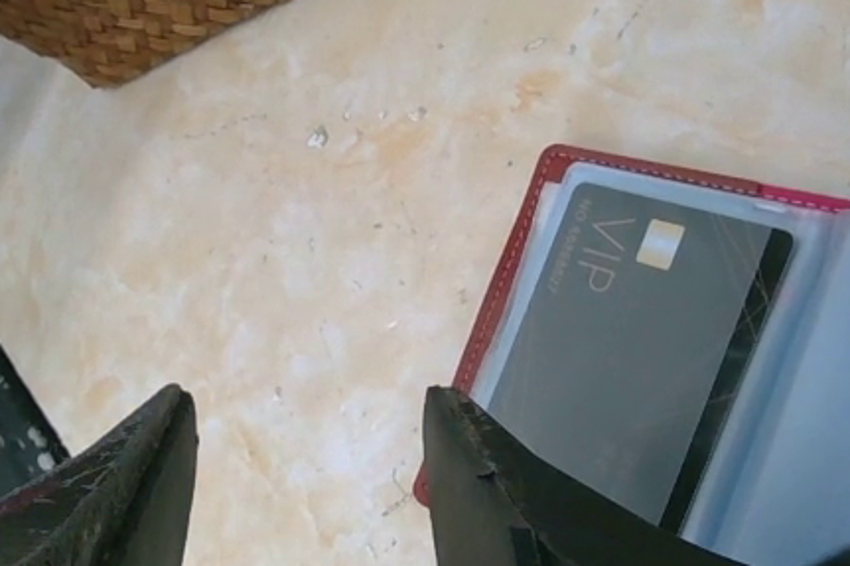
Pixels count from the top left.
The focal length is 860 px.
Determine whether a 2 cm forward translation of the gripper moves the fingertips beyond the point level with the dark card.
no

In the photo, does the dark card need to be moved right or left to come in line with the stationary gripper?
left

